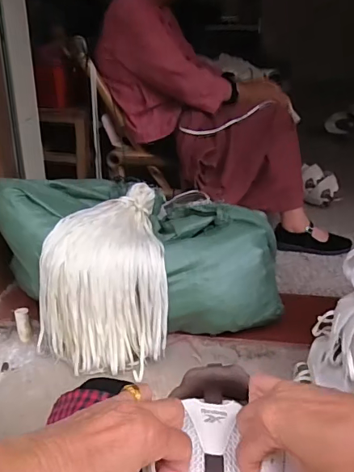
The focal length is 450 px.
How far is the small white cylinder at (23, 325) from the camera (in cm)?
108.1
